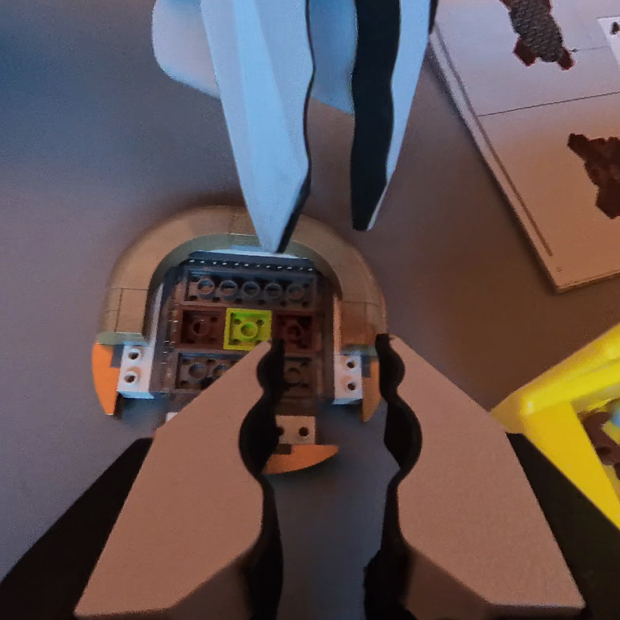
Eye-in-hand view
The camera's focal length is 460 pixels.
Relative to the camera, is the point at <259, 47> nearer than the point at <616, 317>? Answer in JSON.
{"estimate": true}
The point at <25, 507> is how far from the camera, in mm? Answer in JSON.
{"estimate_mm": 141}
Less than 300mm from the camera: is that where the point at <376, 436> is? Answer in JSON.
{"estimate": true}
How far are the point at <59, 481> and the point at <364, 379> from each other, in mm? Answer in JSON.
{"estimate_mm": 105}
Measure the point at <616, 317> to the point at <376, 436>, straight line. (in mm) Answer in JSON.
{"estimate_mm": 121}
From this vantage point, how far off is the point at <59, 481>, in mm? Answer in JSON.
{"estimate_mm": 146}
